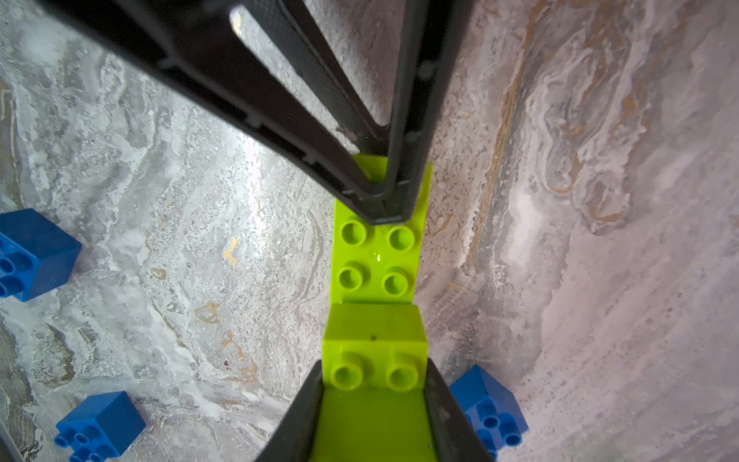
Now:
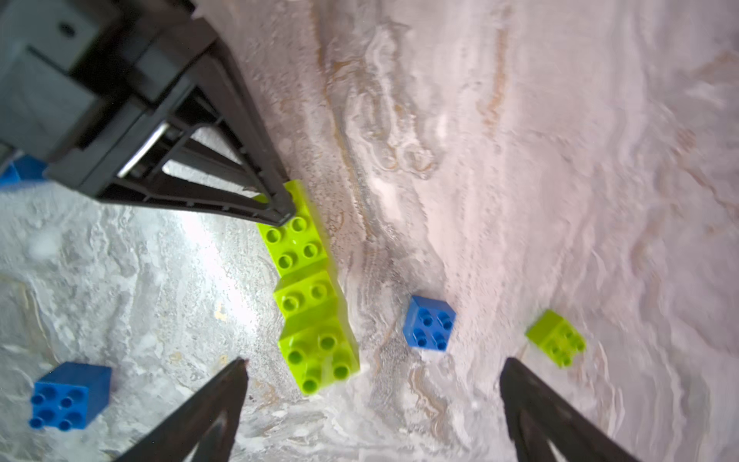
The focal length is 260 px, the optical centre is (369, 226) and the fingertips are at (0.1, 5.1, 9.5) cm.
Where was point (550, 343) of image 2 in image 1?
out of view
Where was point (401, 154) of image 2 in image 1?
[584, 179]
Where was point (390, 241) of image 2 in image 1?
[489, 287]
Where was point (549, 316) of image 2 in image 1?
out of view
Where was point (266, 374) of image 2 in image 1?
[255, 350]
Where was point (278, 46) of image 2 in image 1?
out of view
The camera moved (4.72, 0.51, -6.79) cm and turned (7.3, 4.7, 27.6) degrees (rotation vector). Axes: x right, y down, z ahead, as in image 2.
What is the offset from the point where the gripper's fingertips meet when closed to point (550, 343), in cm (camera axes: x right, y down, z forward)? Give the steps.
Same point in image 1: out of view, so can't triangulate
Depth ≈ 21.5 cm
Right of the camera ≈ 15.0 cm
Down from the camera ≈ 9.1 cm
From the fingertips = (right, down, depth) − fingertips = (15.0, 9.1, 21.5) − (0.1, 5.1, 9.5) = (14.9, 4.0, 12.0) cm
Would closing now pinch that exact spot? no
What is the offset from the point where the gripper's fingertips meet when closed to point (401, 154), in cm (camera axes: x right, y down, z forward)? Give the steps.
Same point in image 1: (584, 179)
Lens distortion: small
With the camera's turn undone = (584, 179) rotated by (-7.3, -4.7, -27.6) degrees = (511, 132)
Disparity in x = 511 − 401 = 110 px
Pixels from centre = 511 − 369 = 142 px
Depth = (focal length × move right − pixels from centre × move ahead) / disparity = (260 × 4.72 − 142 × (-6.79)) / 110 = (1227.2 − (-964.18)) / 110 = 2191.38 / 110 = 19.9 cm
Right of the camera ≈ 2.4 cm
Down from the camera ≈ -5.1 cm
From the fingertips = (right, down, depth) − fingertips = (2.4, -5.1, 19.9) − (0.1, 5.1, 9.5) = (2.3, -10.2, 10.4) cm
Would closing now pinch that exact spot? no
